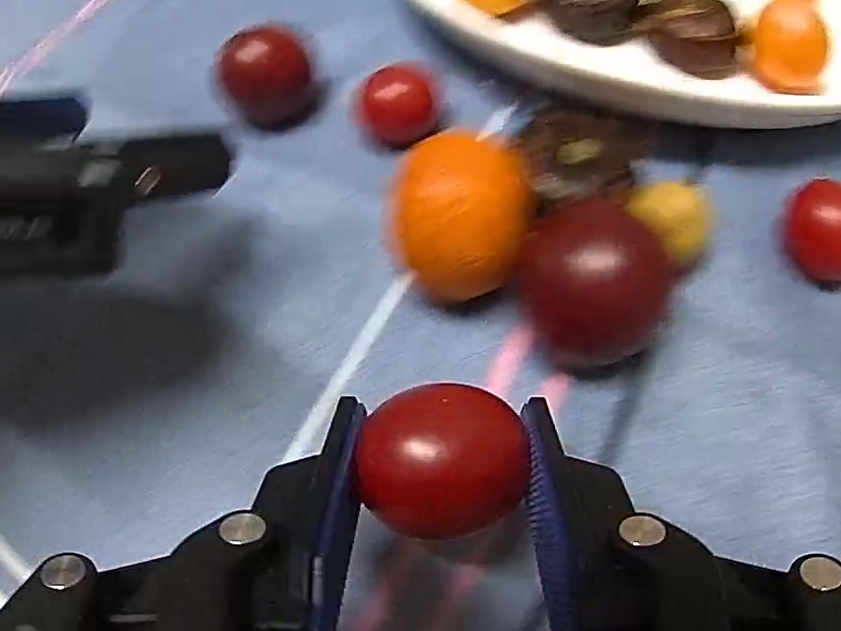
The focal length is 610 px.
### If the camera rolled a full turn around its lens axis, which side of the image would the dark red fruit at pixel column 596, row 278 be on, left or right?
Right.

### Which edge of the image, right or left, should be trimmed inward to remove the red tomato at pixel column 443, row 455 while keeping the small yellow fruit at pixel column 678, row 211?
Left.

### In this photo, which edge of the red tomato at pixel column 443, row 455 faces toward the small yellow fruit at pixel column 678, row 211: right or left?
Right.

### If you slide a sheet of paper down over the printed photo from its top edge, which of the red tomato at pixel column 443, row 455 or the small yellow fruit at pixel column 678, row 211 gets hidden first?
The small yellow fruit.

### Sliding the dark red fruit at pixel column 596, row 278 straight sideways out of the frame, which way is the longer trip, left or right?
Left.

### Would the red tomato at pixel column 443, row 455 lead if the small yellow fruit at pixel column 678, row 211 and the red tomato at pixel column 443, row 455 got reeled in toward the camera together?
Yes.

